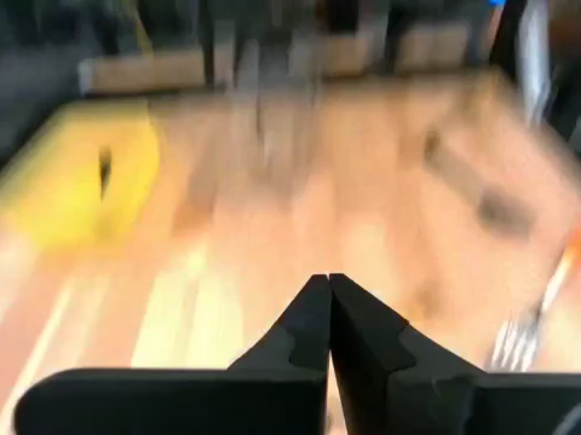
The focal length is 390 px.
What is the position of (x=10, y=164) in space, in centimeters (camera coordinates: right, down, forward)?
(-38.3, -7.2, 53.0)

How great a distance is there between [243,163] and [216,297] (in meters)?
0.211

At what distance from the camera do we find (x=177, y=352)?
33.1 centimetres

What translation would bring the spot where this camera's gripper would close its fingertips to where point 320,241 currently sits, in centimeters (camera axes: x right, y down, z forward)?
(2.1, 0.4, 30.0)

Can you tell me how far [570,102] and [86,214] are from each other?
0.653 m

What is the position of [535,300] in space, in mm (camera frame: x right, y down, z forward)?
(214, 72, 339)

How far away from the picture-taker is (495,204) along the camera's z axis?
42.7 centimetres

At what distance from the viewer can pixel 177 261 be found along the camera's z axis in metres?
0.405

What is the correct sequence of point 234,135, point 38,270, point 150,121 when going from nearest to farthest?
1. point 38,270
2. point 150,121
3. point 234,135

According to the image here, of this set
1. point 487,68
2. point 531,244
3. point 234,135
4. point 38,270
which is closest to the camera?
point 531,244

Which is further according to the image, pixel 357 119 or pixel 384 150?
pixel 357 119

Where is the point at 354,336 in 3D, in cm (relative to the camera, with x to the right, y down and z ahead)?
(1.2, 2.3, 7.4)

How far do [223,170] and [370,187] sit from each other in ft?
0.625

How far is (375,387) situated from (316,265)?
0.325m

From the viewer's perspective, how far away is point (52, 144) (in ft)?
1.627

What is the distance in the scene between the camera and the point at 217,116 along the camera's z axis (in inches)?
24.25

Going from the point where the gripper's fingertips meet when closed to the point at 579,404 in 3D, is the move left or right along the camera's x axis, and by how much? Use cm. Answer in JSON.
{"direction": "right", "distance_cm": 1.7}

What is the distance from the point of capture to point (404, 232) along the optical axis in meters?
0.409

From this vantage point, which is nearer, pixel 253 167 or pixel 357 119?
pixel 253 167

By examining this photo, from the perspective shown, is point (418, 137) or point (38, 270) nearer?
point (38, 270)

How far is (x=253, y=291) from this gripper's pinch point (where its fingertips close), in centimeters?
26.9

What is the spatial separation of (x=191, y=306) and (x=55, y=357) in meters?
0.123

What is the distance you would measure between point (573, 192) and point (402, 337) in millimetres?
470

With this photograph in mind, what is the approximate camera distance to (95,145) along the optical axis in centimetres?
55.4

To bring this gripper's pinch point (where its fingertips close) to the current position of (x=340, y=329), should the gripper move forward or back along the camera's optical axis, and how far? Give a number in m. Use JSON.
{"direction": "back", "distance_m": 0.026}

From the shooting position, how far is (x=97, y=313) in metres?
0.366

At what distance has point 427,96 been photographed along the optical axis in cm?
60.8
